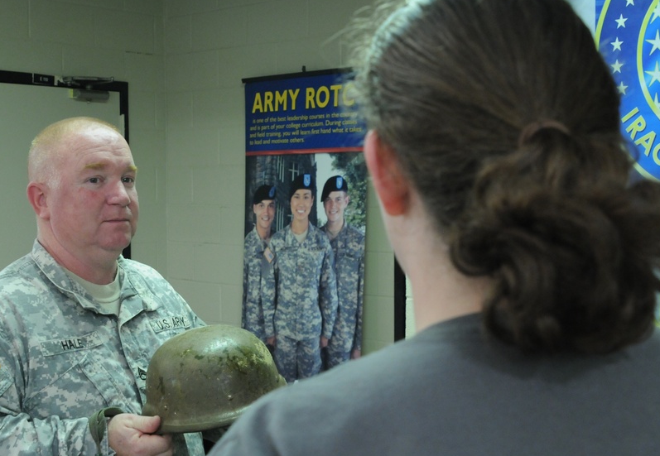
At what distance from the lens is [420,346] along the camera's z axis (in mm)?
705

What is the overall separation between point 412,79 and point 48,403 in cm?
153

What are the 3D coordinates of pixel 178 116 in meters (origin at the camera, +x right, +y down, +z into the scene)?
(-0.99, -0.73, 5.27)

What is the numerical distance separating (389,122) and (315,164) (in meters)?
3.78

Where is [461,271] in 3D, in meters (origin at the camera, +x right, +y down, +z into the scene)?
(0.11, 0.04, 0.70)

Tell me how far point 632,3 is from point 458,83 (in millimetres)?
1519

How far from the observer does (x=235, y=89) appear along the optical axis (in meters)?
4.97

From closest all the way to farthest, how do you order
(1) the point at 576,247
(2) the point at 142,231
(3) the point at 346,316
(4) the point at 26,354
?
(1) the point at 576,247, (4) the point at 26,354, (3) the point at 346,316, (2) the point at 142,231

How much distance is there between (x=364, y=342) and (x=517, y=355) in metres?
3.76

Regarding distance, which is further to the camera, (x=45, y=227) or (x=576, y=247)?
(x=45, y=227)

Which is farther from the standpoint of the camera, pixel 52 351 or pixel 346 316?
pixel 346 316

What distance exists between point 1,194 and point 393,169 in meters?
4.14

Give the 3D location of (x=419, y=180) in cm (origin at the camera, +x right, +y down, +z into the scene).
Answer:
(8, -4, 74)

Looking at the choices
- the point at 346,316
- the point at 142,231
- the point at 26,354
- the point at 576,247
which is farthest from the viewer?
the point at 142,231

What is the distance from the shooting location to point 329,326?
4.35 m

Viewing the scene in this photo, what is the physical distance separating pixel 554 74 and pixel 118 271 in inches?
69.9

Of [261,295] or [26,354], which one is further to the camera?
[261,295]

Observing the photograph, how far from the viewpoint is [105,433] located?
185 cm

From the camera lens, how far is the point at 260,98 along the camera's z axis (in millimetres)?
4776

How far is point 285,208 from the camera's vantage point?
4641mm

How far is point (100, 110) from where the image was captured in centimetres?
496

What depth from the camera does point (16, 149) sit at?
454cm

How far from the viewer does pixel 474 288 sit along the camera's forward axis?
0.73m
